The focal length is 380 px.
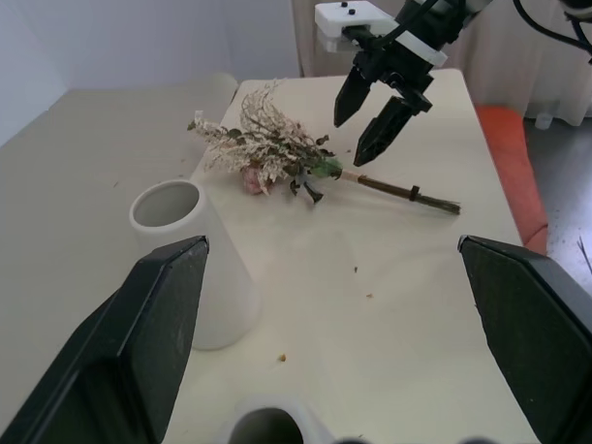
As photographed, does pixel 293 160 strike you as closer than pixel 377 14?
No

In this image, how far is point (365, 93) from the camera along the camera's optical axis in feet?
1.342

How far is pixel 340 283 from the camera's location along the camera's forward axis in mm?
370

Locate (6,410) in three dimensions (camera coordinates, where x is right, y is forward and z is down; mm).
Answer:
(-251, 327, 164)

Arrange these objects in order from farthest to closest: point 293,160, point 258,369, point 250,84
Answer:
point 250,84 → point 293,160 → point 258,369

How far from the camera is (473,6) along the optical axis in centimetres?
31.4

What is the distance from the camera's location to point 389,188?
428mm

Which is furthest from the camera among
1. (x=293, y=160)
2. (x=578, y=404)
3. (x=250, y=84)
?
(x=250, y=84)

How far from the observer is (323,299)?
1.182ft

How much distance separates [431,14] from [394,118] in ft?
0.298

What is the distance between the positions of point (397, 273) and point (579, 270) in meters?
1.186

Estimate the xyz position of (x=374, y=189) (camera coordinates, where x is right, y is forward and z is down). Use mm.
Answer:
(93, 456, -39)

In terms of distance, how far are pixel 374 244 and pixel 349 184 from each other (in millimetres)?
103

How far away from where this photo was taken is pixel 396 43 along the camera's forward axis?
0.331m

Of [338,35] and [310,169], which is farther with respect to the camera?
[310,169]

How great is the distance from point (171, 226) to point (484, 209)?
1.059 feet

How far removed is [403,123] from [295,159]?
13.0cm

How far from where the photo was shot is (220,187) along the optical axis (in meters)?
0.506

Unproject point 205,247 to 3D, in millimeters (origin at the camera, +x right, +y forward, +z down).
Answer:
(-24, 100, 7)

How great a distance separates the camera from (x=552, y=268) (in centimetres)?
7.4

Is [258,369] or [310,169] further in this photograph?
[310,169]

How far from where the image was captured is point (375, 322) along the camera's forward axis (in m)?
0.334

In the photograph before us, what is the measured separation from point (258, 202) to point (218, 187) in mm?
68
